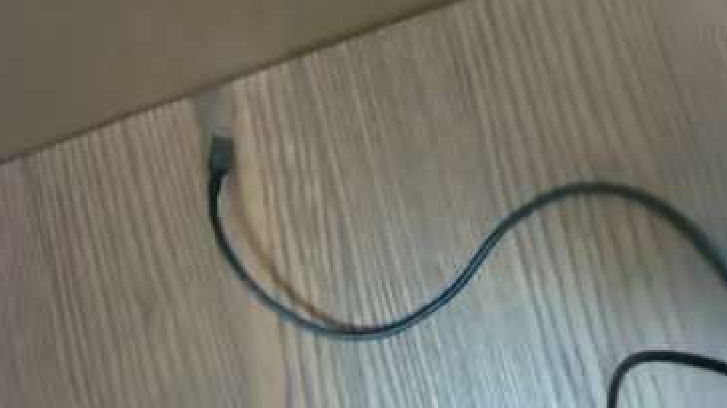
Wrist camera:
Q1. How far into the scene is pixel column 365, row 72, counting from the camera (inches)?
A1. 14.9 inches, roughly.

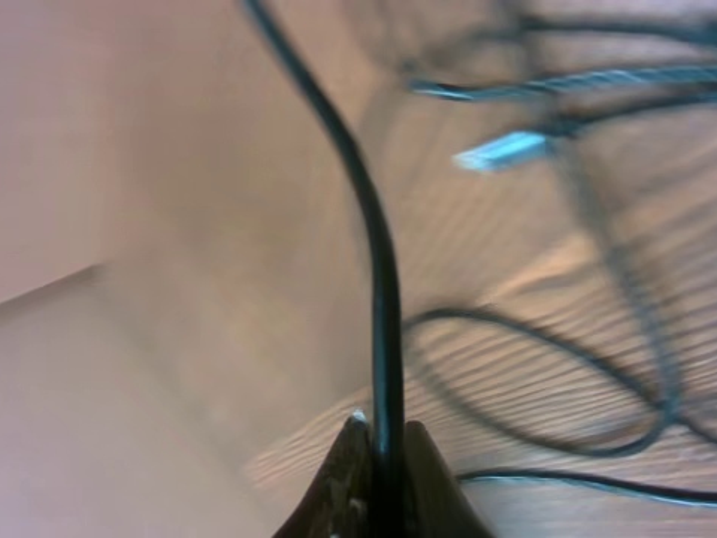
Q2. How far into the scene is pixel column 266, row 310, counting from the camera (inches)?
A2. 15.4 inches, roughly.

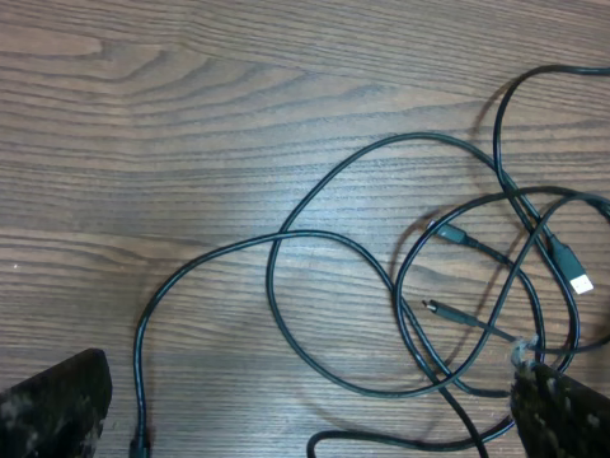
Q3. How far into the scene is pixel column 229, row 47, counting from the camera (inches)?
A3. 10.9 inches, roughly.

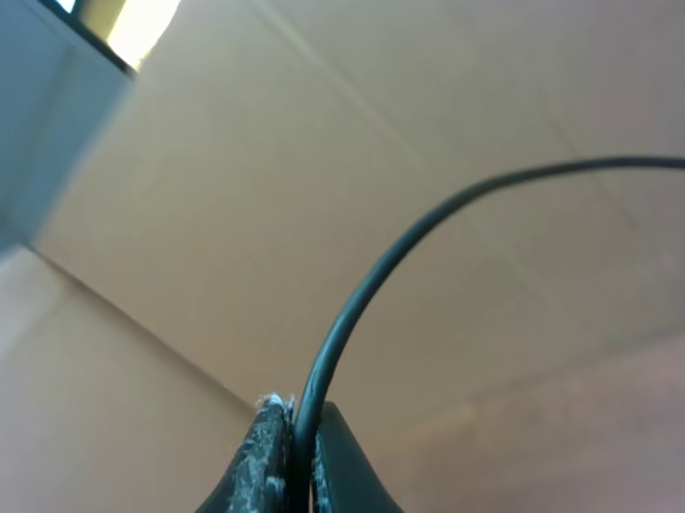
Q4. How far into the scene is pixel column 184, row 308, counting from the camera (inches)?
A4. 33.9 inches, roughly.

